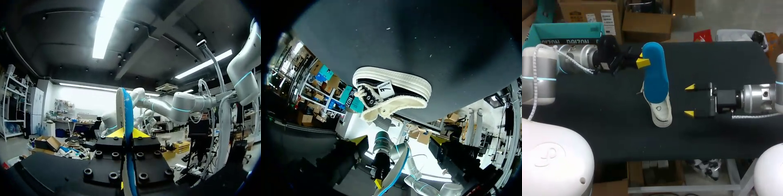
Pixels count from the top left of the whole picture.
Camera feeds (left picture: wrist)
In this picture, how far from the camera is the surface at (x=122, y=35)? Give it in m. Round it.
2.38 metres
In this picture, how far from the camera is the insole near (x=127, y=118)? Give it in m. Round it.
0.10 metres
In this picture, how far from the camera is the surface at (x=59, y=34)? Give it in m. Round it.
1.86 metres
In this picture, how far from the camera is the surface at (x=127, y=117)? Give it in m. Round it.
0.10 metres
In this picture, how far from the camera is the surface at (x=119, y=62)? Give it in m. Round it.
3.78 metres
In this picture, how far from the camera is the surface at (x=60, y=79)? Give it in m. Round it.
3.72 metres
